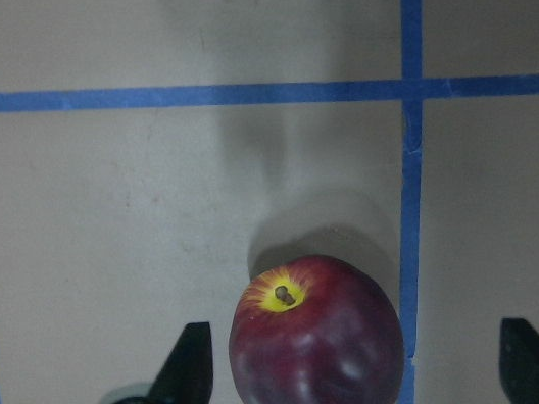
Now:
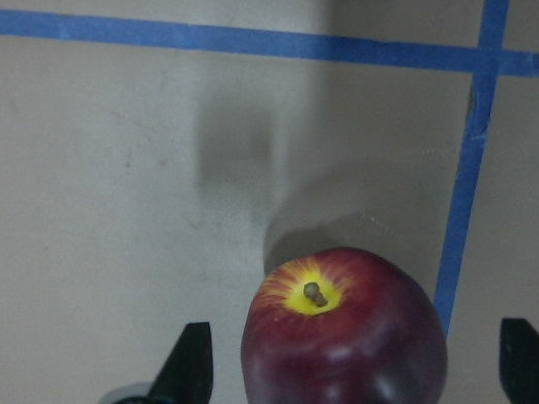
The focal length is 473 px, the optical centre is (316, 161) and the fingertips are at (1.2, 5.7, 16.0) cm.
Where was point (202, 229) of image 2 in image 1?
[194, 251]
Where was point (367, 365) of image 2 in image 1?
[327, 349]
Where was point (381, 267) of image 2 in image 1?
[337, 268]
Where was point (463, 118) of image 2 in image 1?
[400, 138]
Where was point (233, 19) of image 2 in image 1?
[199, 79]
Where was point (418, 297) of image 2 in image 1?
[369, 289]
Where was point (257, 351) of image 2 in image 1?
[239, 346]
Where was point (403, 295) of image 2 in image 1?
[355, 288]
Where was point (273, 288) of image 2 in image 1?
[251, 294]
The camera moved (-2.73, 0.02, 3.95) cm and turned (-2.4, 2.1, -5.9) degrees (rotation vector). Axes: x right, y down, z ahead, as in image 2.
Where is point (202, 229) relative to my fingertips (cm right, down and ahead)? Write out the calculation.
Same point in image 1: (194, 251)
Lens distortion: small
Without the rotation = (194, 251) rotated by (2.4, -2.1, 5.9) degrees = (169, 218)
Parallax in x = 169 - 202 = -33 px
Pixels from centre = 169 - 316 = -147 px
Depth = (focal length * move right - pixels from centre * move ahead) / parallax = (473 * (-2.73) - (-147) * 3.95) / (-33) = (-1291.29 - (-580.65)) / (-33) = -710.64 / (-33) = 21.5 cm
Right of the camera = (x - centre x) * depth / focal length = (202 - 316) * 21.5 / 473 = -5.2 cm
Down from the camera = (y - centre y) * depth / focal length = (229 - 161) * 21.5 / 473 = 3.1 cm
Offset = (right, down, depth) - fingertips = (-5.2, 3.1, 21.5) - (1.2, 5.7, 16.0) = (-6.4, -2.6, 5.5) cm
Is that point where the fingertips would close? no
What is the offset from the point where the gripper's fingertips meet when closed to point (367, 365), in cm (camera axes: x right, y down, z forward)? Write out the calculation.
Same point in image 1: (327, 349)
Lens distortion: small
Without the rotation = (327, 349) rotated by (2.4, -2.1, 5.9) degrees = (292, 326)
Parallax in x = 292 - 367 = -75 px
Pixels from centre = 292 - 316 = -24 px
Depth = (focal length * move right - pixels from centre * move ahead) / parallax = (473 * (-2.73) - (-24) * 3.95) / (-75) = (-1291.29 - (-94.8)) / (-75) = -1196.49 / (-75) = 16.0 cm
Right of the camera = (x - centre x) * depth / focal length = (367 - 316) * 16.0 / 473 = 1.7 cm
Down from the camera = (y - centre y) * depth / focal length = (365 - 161) * 16.0 / 473 = 6.9 cm
Offset = (right, down, depth) - fingertips = (1.7, 6.9, 16.0) - (1.2, 5.7, 16.0) = (0.5, 1.2, 0.0) cm
Is that point where the fingertips would close? maybe
